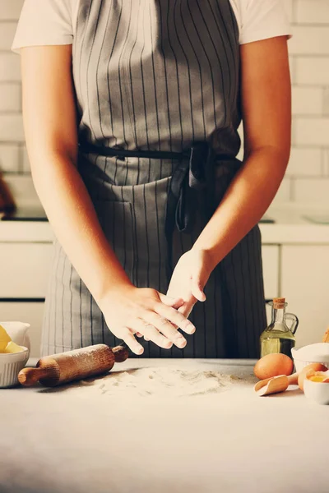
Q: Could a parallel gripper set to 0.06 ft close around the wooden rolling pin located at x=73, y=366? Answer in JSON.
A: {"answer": false}
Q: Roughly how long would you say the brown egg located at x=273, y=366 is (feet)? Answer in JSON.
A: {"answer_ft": 0.2}
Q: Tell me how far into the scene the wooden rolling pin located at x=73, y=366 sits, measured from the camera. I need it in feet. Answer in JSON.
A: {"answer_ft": 4.8}
